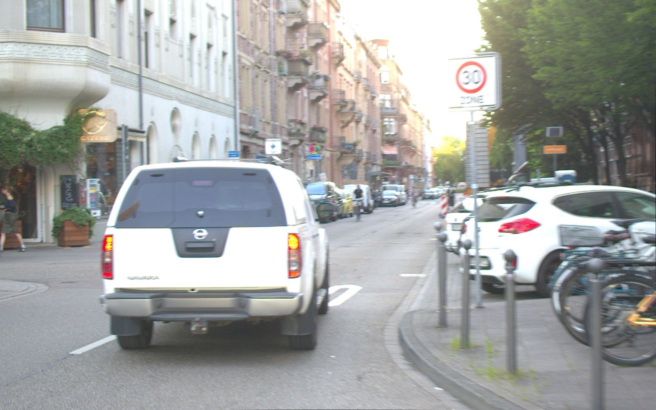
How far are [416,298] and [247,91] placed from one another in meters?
36.7

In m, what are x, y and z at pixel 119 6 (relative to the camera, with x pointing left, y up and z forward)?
(6.10, 5.71, 34.65)

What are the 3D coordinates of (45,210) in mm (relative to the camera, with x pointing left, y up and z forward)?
(7486, -253, 31270)

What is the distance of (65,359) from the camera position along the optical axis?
10614 mm

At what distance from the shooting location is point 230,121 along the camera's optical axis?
49642 millimetres

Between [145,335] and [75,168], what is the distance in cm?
2108

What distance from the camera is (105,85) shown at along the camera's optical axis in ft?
101

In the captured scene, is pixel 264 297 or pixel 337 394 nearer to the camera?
pixel 337 394

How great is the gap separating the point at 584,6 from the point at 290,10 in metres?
35.6

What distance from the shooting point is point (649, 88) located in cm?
3491

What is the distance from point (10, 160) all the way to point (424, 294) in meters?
14.7

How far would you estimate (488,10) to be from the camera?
4671cm

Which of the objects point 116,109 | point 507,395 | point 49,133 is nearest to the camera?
point 507,395

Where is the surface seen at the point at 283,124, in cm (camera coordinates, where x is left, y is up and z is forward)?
(227, 404, 6266)

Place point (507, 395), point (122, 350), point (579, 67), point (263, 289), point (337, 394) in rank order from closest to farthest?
point (507, 395)
point (337, 394)
point (263, 289)
point (122, 350)
point (579, 67)

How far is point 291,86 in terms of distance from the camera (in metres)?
65.6

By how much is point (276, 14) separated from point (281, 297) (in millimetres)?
52959

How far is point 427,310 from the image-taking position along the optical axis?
14.8m

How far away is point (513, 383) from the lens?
847 cm

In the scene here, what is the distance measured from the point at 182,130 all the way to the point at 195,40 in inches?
147

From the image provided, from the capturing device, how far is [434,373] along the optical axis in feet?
31.0

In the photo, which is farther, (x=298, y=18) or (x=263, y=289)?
(x=298, y=18)

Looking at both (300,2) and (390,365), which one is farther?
(300,2)
